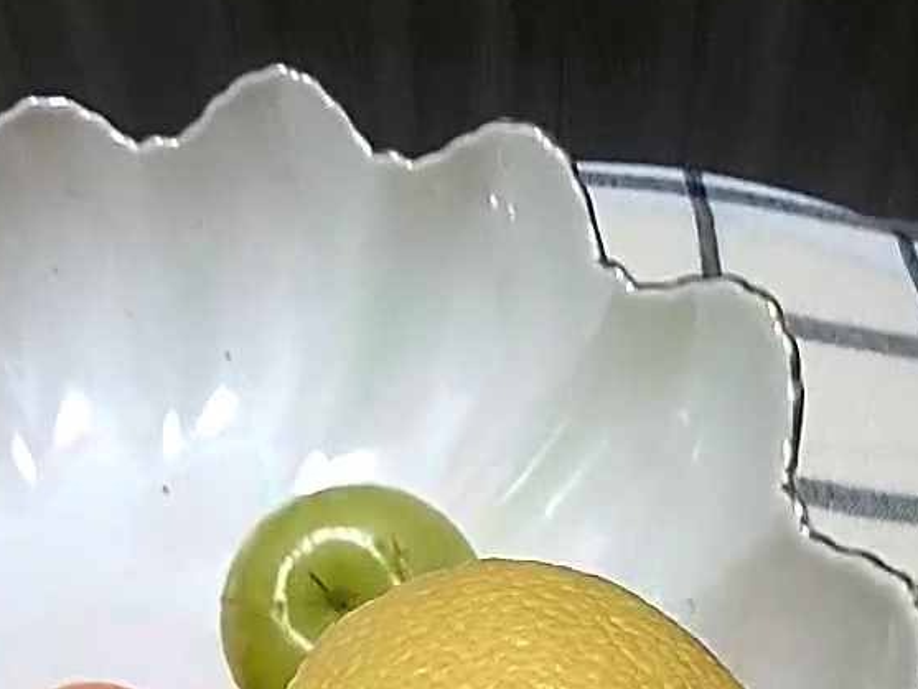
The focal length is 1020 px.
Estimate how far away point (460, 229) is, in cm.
20.8
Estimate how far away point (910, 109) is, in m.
0.758
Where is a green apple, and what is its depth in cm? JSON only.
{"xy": [337, 546], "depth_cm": 16.5}
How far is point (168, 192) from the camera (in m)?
0.221
